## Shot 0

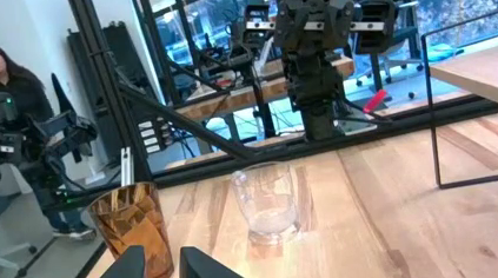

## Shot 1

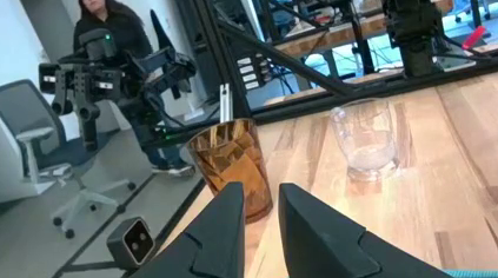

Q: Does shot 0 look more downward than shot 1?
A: No
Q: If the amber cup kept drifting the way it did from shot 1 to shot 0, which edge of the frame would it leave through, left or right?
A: Left
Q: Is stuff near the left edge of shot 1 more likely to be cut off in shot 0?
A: Yes
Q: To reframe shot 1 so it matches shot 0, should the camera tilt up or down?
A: Up
